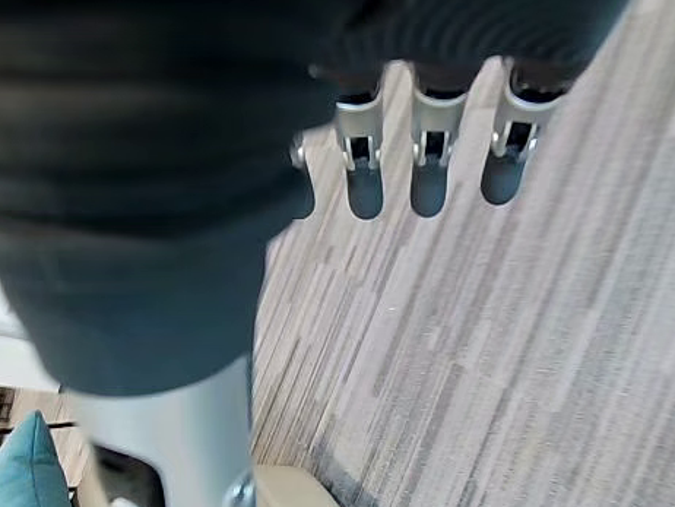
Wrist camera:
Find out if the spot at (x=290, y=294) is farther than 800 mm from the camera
Yes
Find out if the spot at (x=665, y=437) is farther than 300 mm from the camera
Yes
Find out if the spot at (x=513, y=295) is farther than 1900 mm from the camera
No
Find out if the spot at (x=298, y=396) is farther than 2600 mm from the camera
No
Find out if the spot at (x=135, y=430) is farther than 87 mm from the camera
No
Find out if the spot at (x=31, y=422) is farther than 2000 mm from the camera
No
